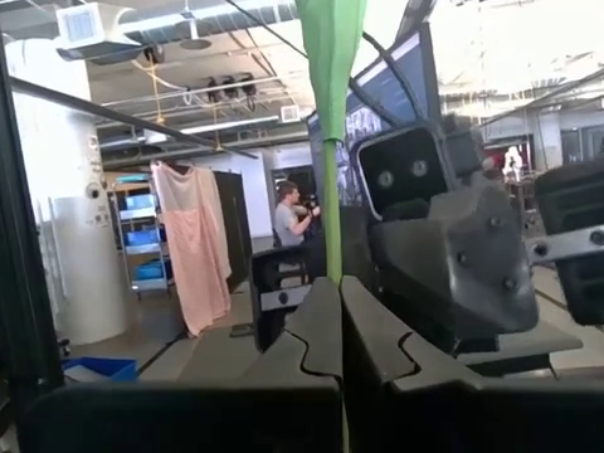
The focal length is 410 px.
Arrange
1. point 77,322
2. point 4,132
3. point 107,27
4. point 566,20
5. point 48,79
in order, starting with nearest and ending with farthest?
point 4,132, point 107,27, point 48,79, point 77,322, point 566,20

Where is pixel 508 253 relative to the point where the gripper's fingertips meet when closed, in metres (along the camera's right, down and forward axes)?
(0.059, -0.010, 0.027)

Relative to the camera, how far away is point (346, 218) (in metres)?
0.20

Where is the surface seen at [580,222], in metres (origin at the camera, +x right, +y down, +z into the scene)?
(0.109, -0.002, 0.159)

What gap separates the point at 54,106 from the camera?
357.3cm

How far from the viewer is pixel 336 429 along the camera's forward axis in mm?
35

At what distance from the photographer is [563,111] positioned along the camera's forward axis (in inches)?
174.89

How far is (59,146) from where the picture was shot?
3.62m

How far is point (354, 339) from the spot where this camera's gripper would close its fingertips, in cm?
3.0

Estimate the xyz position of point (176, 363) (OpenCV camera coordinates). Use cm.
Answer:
(-101.0, 110.0, 325.3)

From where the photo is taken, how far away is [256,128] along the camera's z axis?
16.656 ft

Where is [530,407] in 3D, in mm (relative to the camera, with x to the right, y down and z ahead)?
(19, 15, 34)

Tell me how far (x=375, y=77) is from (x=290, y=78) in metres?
4.43

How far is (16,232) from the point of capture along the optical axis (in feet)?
1.11

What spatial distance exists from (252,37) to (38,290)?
4.48m

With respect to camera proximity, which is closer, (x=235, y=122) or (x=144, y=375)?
(x=144, y=375)

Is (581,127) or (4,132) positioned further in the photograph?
(581,127)

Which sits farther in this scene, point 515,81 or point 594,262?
point 515,81

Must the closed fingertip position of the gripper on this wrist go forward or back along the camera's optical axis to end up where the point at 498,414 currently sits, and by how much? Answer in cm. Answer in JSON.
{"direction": "back", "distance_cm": 7.5}

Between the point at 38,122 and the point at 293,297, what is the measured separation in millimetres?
4092

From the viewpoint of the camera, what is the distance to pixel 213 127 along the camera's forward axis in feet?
16.32

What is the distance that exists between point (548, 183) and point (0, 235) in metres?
0.39

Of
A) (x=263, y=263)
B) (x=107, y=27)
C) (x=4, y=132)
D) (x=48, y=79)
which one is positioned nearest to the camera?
(x=263, y=263)

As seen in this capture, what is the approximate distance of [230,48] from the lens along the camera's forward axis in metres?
4.36

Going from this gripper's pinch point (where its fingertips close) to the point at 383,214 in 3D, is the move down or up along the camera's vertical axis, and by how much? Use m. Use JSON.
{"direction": "up", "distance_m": 0.025}

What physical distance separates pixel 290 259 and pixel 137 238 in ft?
16.31

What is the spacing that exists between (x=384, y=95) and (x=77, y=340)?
13.304ft
